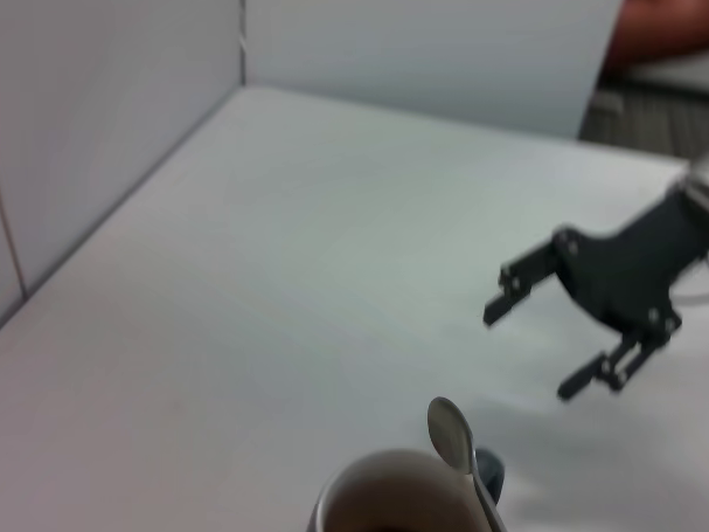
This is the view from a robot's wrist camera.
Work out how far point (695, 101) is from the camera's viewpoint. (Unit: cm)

It's about 218.5 centimeters away.

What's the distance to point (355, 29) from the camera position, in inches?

It's roughly 31.2 inches from the lens.

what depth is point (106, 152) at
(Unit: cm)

Around 58.5 centimeters.

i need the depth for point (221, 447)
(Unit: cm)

Depth: 43.3 centimeters.

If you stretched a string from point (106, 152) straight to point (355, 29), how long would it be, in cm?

The distance is about 33.7 centimeters.

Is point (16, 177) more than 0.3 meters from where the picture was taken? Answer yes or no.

yes

